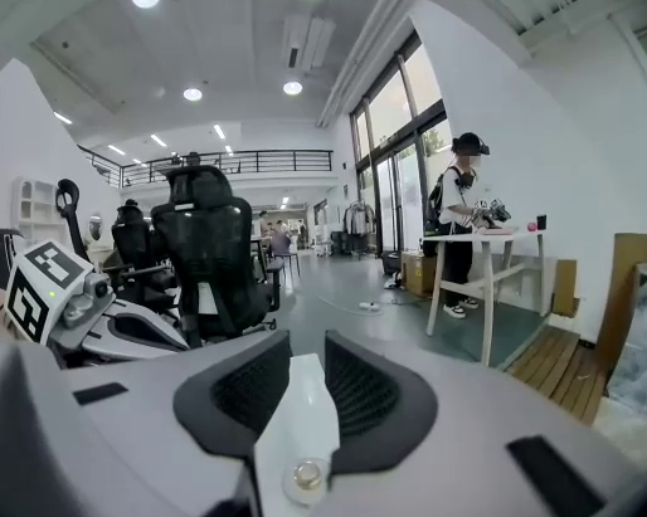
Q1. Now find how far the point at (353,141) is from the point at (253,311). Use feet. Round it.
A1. 19 ft

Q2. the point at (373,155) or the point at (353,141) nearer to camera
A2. The point at (373,155)

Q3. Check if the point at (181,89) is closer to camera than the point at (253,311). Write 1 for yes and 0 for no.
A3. 0

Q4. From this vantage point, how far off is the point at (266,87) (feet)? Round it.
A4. 13 ft

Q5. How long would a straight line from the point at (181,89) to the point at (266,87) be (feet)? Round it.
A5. 8 ft

